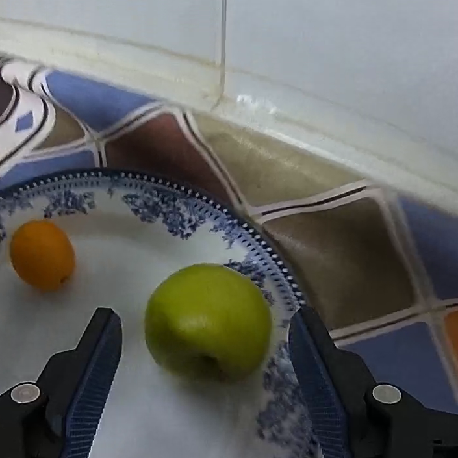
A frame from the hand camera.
Operator: From the camera's angle, does the orange located at (x=42, y=255) head right if it's pushed away from the green apple?
Robot: No
Operator: If the photo were rotated 180 degrees, which side of the green apple would the orange located at (x=42, y=255) be on, left or right?
Robot: Right
